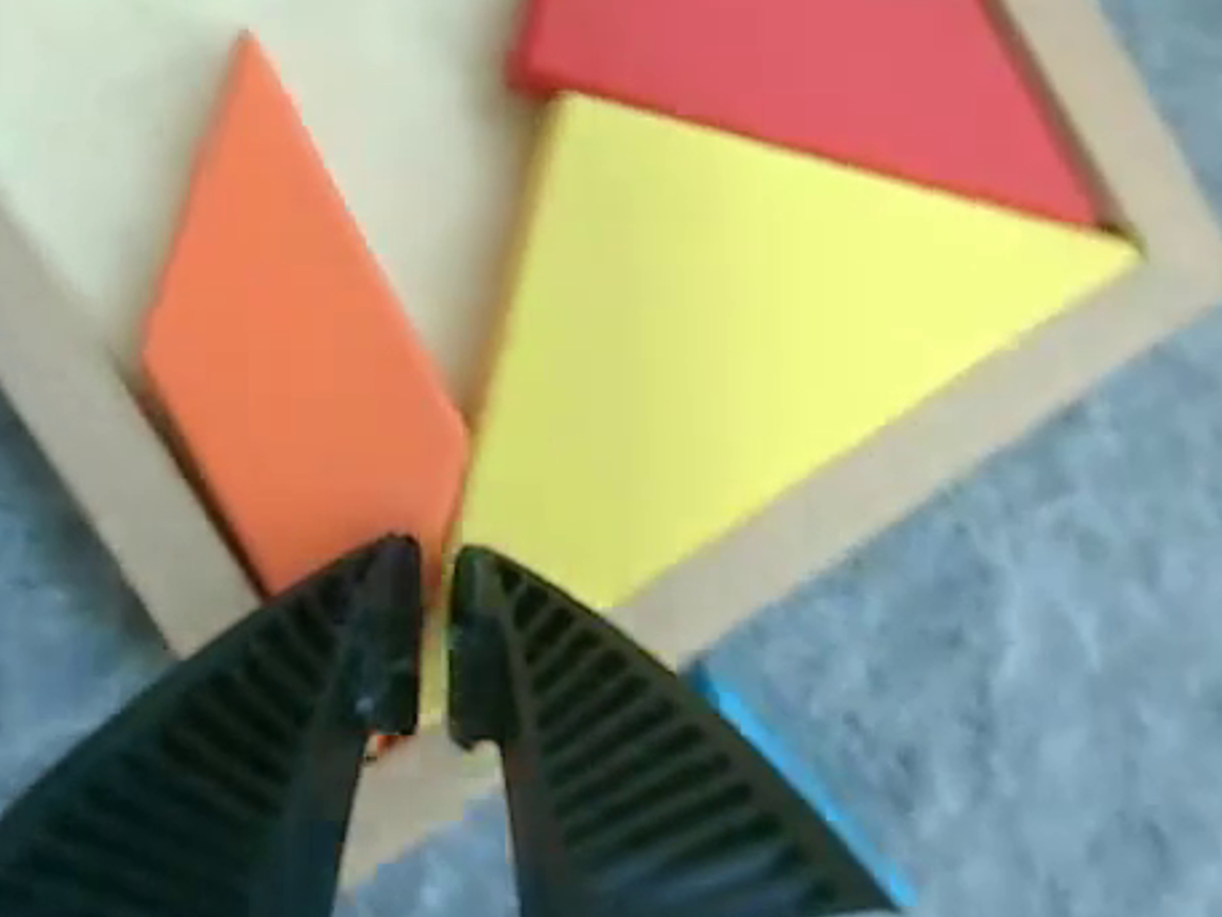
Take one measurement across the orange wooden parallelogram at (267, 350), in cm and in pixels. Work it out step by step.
Actual size ≈ 2.5 cm
Endpoints: (155, 411), (388, 285)
Size in pixels = sqrt((388 - 155)^2 + (411 - 285)^2) = 265 px
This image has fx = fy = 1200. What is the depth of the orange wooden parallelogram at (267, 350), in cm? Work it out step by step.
Distance = focal length * actual size / size in pixels = 1200 * 2.5 / 265 = 11.3 cm
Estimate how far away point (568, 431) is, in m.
0.121
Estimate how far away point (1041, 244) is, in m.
0.127
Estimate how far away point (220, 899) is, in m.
0.079
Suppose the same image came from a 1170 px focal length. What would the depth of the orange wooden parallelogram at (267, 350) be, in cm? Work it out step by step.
Distance = focal length * actual size / size in pixels = 1170 * 2.5 / 265 = 11.0 cm
